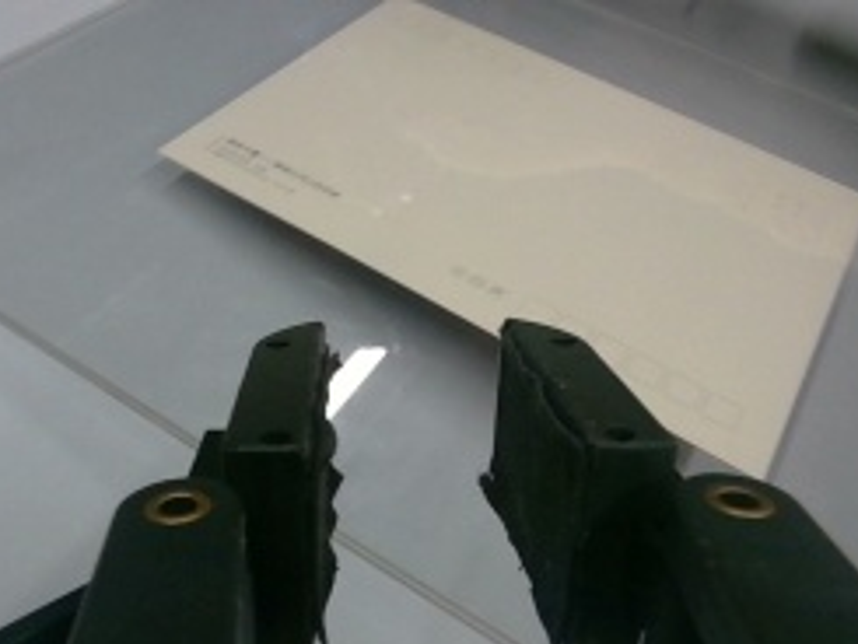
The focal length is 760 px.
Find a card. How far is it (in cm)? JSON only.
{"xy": [534, 194], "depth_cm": 25.5}
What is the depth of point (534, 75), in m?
0.295
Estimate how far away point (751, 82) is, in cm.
32.8
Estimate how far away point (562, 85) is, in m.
0.294
